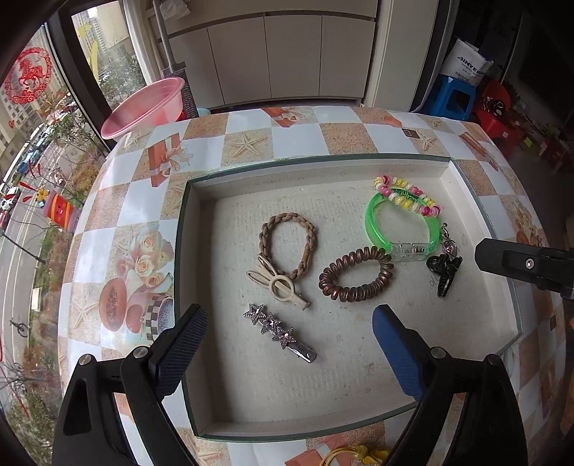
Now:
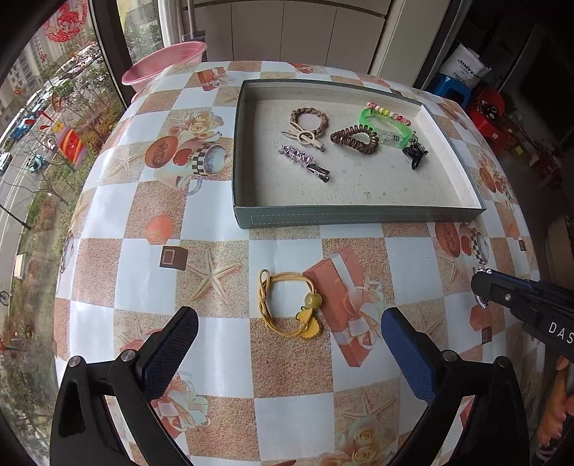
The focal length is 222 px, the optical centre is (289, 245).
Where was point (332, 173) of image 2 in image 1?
[321, 346]
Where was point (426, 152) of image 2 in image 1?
[460, 260]
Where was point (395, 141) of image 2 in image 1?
[418, 254]
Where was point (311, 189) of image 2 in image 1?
[293, 376]
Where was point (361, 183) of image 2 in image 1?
[362, 352]
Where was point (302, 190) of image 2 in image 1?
[281, 379]
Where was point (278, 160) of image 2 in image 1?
[246, 331]
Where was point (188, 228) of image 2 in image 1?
hidden
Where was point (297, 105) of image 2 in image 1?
[271, 207]
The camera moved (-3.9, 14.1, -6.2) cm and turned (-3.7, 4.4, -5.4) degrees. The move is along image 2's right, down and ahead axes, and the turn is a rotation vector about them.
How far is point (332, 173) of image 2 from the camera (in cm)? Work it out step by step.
In image 1: (321, 346)
Lens distortion: too large to triangulate
Depth: about 21.9 cm
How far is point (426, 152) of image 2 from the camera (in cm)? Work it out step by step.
In image 1: (460, 260)
Lens distortion: too large to triangulate
Depth: about 23.1 cm
